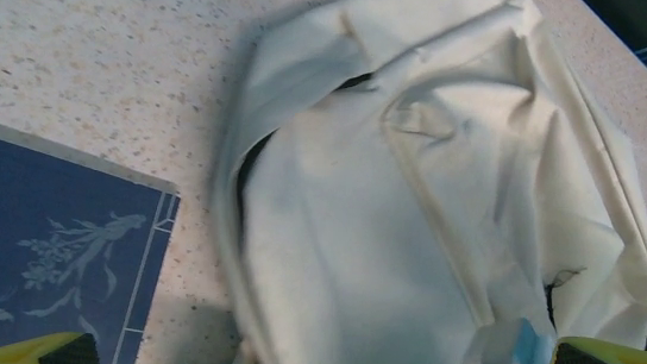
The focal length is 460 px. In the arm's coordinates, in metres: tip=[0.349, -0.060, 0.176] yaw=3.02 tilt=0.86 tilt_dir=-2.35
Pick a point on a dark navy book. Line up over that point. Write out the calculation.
Dark navy book: at (29, 248)
Spot straight below the gripper: (131, 304)
Offset right in the image ≈ -0.044 m
Offset up in the image ≈ 0.025 m
Image right, in the arm's axes = (cos(yaw), sin(yaw)) = (cos(3.02), sin(3.02)) = (-0.993, 0.121)
Image up, in the arm's axes = (-sin(yaw), cos(yaw)) = (-0.121, -0.993)
Move = offset right * image right + offset up * image up = -0.044 * (-0.993, 0.121) + 0.025 * (-0.121, -0.993) = (0.041, -0.030) m
Target = tip + move = (0.349, -0.060) + (0.041, -0.030) = (0.390, -0.090) m
Length of the move = sqrt(0.041^2 + (-0.030)^2) = 0.051 m
Lined up already (within 0.02 m)? 0.051 >= 0.02, so no
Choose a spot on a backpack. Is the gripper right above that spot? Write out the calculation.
Backpack: at (433, 201)
Spot straight below the gripper: (131, 304)
Offset right in the image ≈ 0.197 m
Offset up in the image ≈ 0.064 m
Image right, in the arm's axes = (cos(yaw), sin(yaw)) = (cos(3.02), sin(3.02)) = (-0.993, 0.121)
Image up, in the arm's axes = (-sin(yaw), cos(yaw)) = (-0.121, -0.993)
Move = offset right * image right + offset up * image up = 0.197 * (-0.993, 0.121) + 0.064 * (-0.121, -0.993) = (-0.203, -0.040) m
Target = tip + move = (0.349, -0.060) + (-0.203, -0.040) = (0.146, -0.100) m
Length of the move = sqrt((-0.203)^2 + (-0.040)^2) = 0.207 m
Lined up (within 0.02 m)? 0.207 >= 0.02, so no
